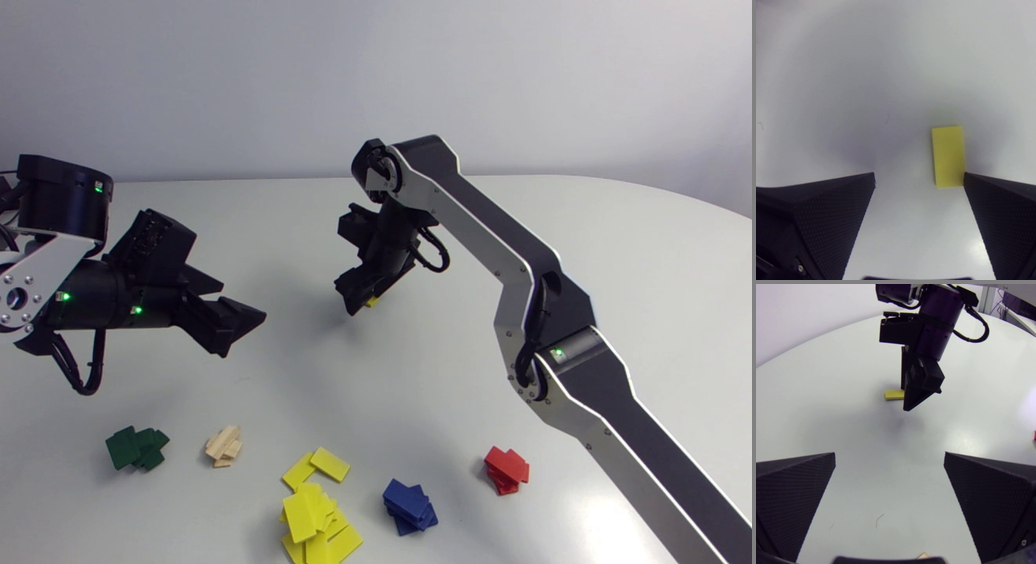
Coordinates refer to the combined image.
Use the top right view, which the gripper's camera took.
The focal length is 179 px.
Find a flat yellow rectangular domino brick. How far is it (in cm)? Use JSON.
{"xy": [948, 155], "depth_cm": 11.7}
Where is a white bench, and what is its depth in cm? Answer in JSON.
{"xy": [913, 77], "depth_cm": 13.0}
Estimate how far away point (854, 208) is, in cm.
8.6
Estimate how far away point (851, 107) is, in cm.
13.5
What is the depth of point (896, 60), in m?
0.134
